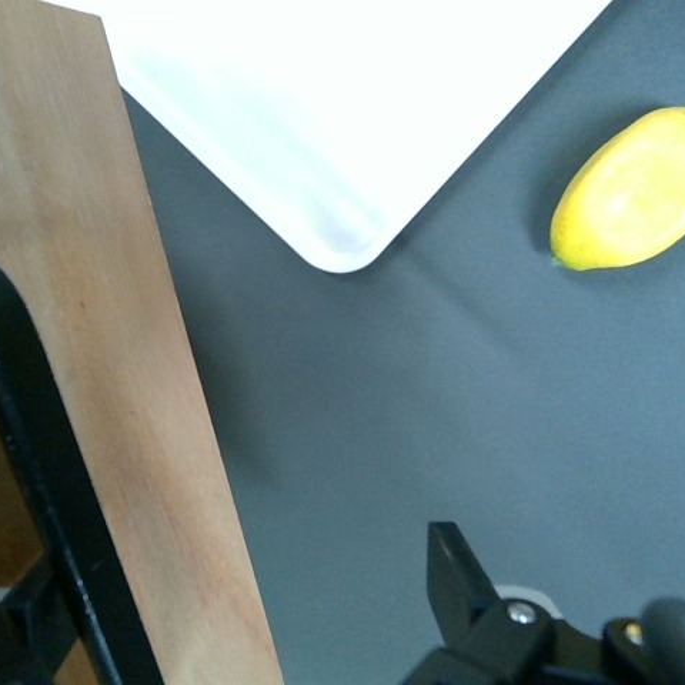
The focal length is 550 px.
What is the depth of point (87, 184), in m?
0.164
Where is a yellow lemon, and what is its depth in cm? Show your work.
Location: (641, 189)
Endpoints: (596, 151), (681, 237)
Size in the image = sqrt((681 - 596)^2 + (237 - 151)^2) = 121 px
Real size: about 5.6 cm
Distance = focal length * real size / size in the image = 550 * 5.6 / 121 = 25.5 cm
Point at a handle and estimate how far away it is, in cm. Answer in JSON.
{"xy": [12, 415], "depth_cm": 10.0}
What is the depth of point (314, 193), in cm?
34.3
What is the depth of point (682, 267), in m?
0.288
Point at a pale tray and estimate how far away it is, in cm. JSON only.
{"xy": [316, 129], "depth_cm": 33.0}
